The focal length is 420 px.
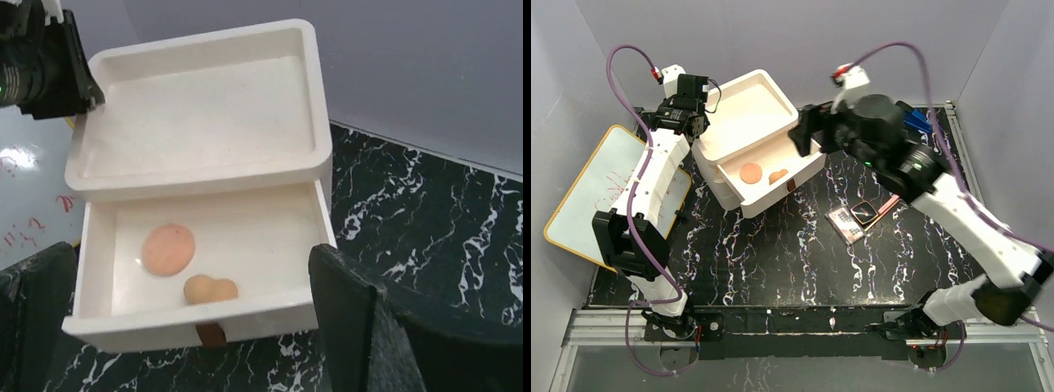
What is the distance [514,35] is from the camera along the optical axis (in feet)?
1.737

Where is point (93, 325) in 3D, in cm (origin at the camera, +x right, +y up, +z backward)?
(-14.7, -11.3, -35.0)

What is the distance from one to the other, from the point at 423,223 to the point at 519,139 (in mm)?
174

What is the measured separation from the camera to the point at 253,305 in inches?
13.56

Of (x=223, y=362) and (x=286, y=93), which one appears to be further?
(x=223, y=362)

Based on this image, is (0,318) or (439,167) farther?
(439,167)

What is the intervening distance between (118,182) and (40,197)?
11.24 inches

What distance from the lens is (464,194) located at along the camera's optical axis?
64.6 cm

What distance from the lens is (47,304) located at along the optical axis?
11.6cm

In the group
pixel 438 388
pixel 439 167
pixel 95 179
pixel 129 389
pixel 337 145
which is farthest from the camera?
pixel 337 145

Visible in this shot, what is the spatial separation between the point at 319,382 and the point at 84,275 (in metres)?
0.309

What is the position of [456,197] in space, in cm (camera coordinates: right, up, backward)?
(28.1, -0.3, -64.5)

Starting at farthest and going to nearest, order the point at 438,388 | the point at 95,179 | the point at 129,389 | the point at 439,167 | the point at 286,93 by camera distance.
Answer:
1. the point at 439,167
2. the point at 129,389
3. the point at 286,93
4. the point at 95,179
5. the point at 438,388

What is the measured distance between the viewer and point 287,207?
45.3cm

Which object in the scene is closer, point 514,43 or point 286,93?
point 286,93

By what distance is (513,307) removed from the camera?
54.4cm

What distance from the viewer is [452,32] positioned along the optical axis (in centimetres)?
56.3

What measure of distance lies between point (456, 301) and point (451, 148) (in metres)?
0.255

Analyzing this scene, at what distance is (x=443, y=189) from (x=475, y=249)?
0.103 meters

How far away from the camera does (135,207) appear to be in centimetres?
46.0

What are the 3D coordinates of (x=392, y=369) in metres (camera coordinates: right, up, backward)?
(0.026, -0.035, -0.086)

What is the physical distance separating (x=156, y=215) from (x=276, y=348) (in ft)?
0.772

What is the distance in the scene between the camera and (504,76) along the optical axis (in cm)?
57.1
